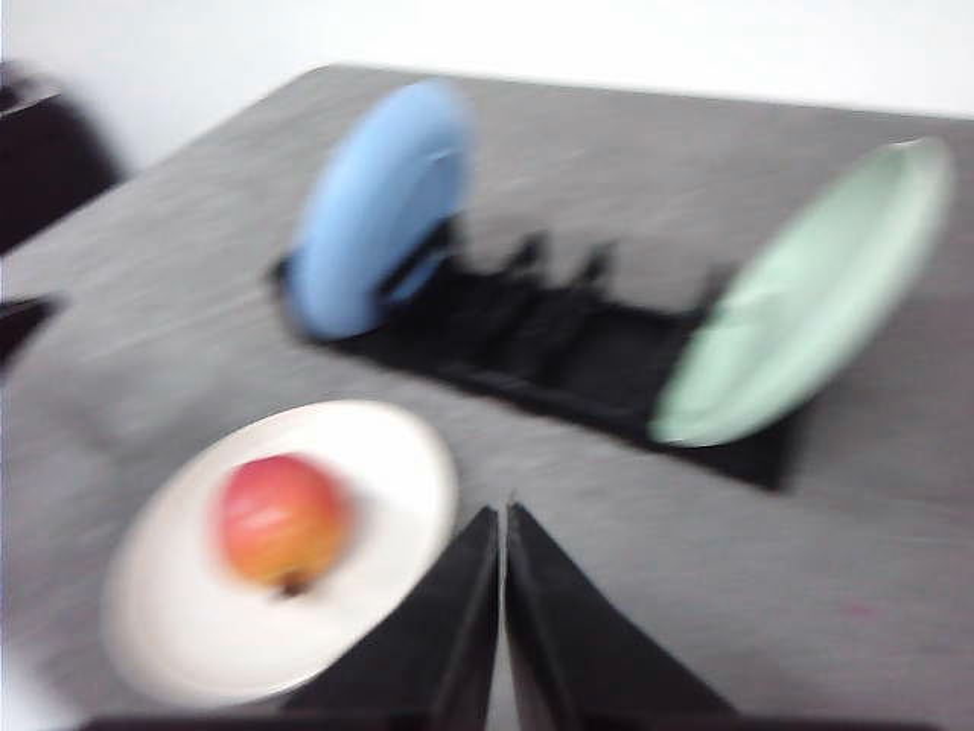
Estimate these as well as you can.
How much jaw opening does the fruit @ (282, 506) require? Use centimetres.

8 centimetres.

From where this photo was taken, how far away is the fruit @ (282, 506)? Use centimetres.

38 centimetres.

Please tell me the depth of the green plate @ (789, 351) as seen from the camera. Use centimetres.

31 centimetres.

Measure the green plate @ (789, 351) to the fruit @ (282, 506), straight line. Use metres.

0.27 metres.

